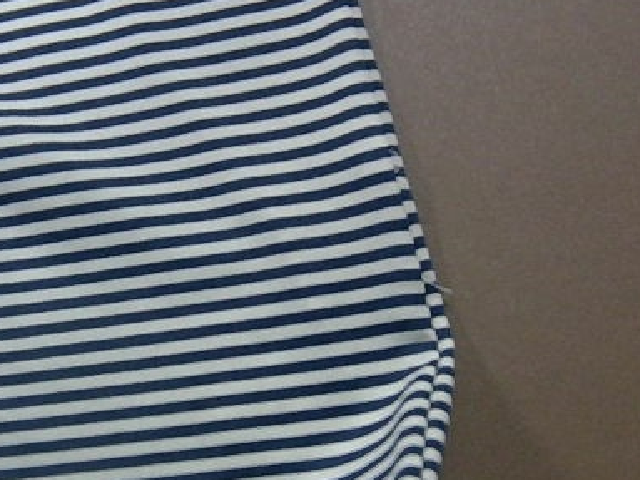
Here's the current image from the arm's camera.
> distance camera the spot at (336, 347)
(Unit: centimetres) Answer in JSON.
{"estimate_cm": 20.4}
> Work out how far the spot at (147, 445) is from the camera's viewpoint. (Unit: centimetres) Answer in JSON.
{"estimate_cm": 19.9}
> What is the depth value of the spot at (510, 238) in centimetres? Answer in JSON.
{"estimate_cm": 21.0}
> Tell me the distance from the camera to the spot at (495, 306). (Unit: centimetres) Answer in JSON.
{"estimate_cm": 20.7}
